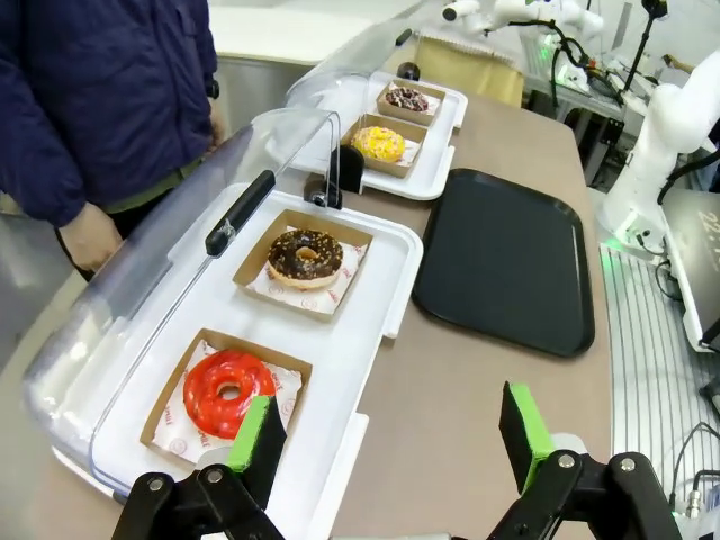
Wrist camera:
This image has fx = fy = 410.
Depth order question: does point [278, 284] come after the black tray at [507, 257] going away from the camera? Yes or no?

No

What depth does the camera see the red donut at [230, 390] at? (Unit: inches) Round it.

15 inches

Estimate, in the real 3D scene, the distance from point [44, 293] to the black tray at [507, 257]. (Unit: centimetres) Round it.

178 centimetres

